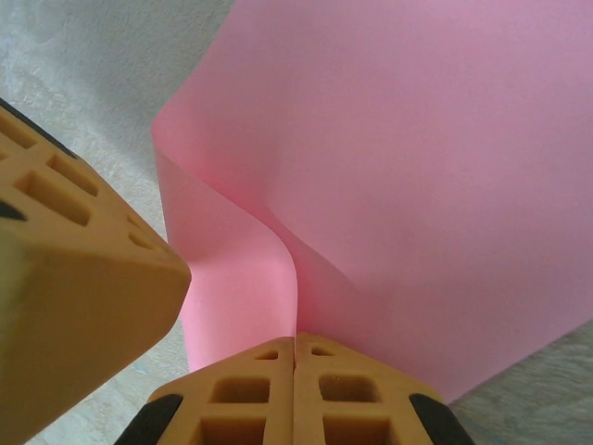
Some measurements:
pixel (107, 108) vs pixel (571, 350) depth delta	5 cm
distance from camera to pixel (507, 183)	7 cm
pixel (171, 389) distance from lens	7 cm
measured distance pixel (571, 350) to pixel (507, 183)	3 cm
